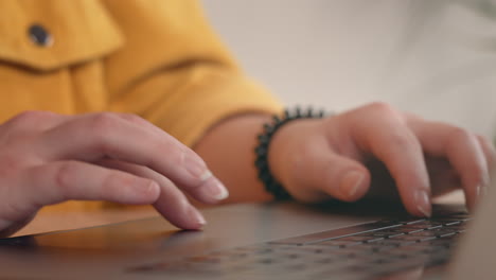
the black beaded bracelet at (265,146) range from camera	65.7 centimeters
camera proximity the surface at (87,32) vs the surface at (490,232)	the surface at (490,232)
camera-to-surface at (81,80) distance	72.5 centimeters
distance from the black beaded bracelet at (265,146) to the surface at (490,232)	35.4 centimeters
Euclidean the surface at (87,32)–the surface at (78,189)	28.8 centimeters
